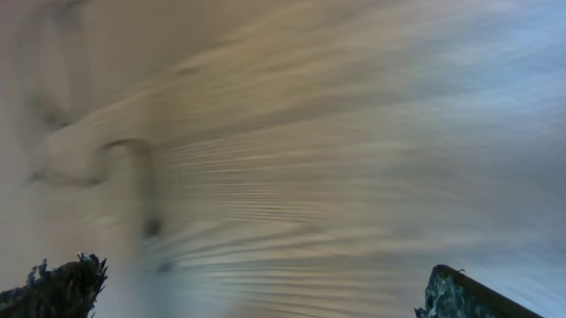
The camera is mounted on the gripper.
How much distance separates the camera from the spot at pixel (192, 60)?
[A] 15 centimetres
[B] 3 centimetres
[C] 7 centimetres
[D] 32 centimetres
D

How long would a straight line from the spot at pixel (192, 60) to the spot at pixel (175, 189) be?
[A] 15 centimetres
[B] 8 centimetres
A

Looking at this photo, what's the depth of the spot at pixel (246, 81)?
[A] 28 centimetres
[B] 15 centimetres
A

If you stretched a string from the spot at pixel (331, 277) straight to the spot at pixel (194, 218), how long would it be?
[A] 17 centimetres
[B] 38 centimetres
A

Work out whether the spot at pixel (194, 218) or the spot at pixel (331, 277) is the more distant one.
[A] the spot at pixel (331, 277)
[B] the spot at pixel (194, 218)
B

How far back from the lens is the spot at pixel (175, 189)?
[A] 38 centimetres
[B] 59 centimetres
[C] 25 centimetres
A

